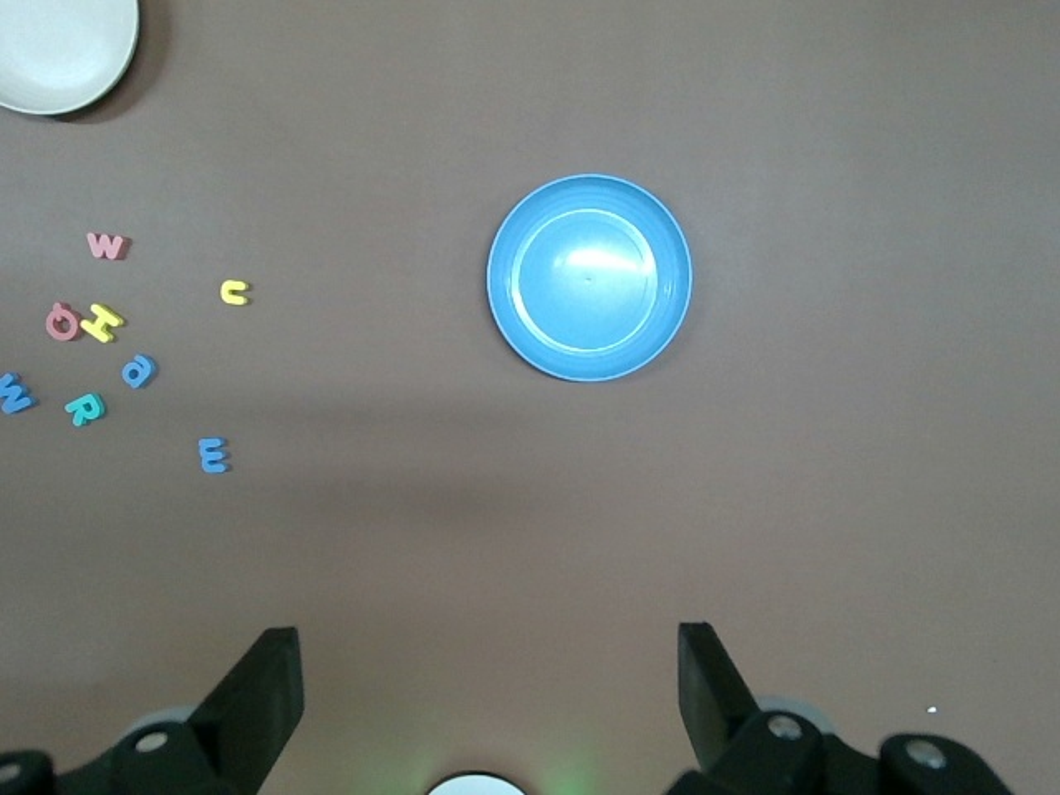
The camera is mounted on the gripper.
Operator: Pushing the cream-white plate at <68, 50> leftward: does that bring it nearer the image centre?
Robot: no
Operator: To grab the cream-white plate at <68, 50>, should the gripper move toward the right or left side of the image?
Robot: left
